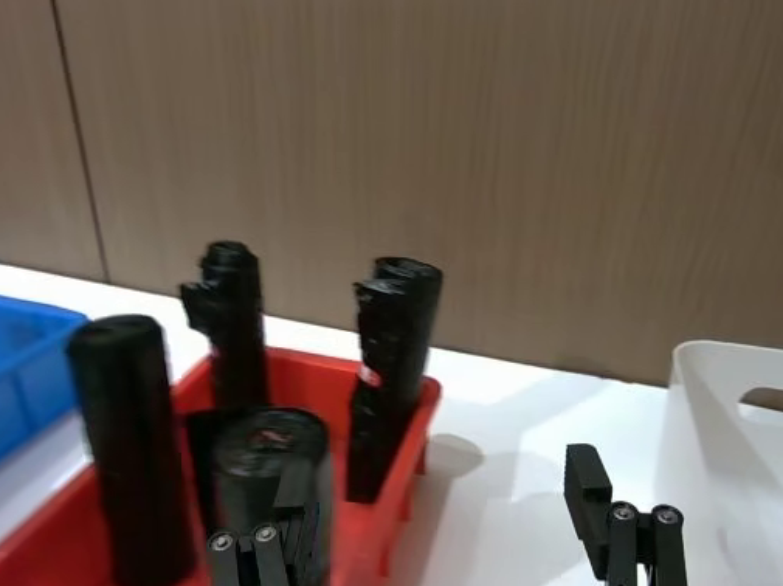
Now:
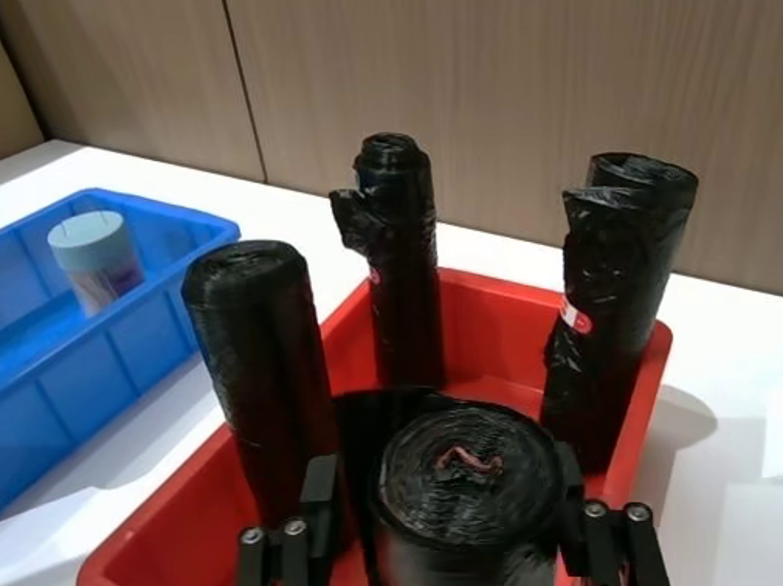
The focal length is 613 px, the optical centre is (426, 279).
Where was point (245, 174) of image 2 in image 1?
[86, 275]
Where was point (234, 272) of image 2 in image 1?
[108, 335]
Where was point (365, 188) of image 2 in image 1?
[207, 281]
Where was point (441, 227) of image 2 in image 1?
[268, 318]
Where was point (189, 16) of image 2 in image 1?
[40, 132]
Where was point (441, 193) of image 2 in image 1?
[269, 289]
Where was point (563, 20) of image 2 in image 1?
[366, 158]
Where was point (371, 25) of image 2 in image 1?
[213, 152]
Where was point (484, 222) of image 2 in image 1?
[310, 315]
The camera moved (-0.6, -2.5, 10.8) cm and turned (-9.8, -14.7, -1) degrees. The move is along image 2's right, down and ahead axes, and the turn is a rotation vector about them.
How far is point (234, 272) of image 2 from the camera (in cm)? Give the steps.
Same point in image 1: (108, 335)
Lens distortion: small
With the camera's turn undone = (108, 335) rotated by (9.8, 14.7, 1) degrees = (288, 225)
Disparity in x = 288 - 234 = 54 px
Pixels from centre = 288 - 426 = -138 px
Depth = (focal length * move right - pixels from centre * move ahead) / disparity = (613 * (-0.6) - (-138) * 10.8) / 54 = (-367.8 - (-1490.4)) / 54 = 1122.6 / 54 = 20.8 cm
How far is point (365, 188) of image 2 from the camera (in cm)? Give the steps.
Same point in image 1: (207, 281)
Lens distortion: small
With the camera's turn undone = (207, 281) rotated by (9.8, 14.7, 1) degrees = (372, 175)
Disparity in y = 175 - 188 = -13 px
Pixels from centre = 175 - 279 = -104 px
Depth = (focal length * move down - pixels from centre * move ahead) / disparity = (613 * (-2.5) - (-104) * 10.8) / (-13) = (-1532.5 - (-1123.2)) / (-13) = -409.3 / (-13) = 31.5 cm
